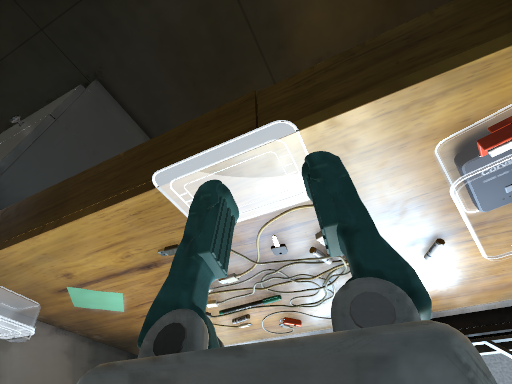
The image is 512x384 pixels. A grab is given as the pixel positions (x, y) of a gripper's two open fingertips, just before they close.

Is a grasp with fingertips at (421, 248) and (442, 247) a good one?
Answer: Yes

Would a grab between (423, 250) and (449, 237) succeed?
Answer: No

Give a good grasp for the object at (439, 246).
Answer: [[419, 262], [449, 231]]

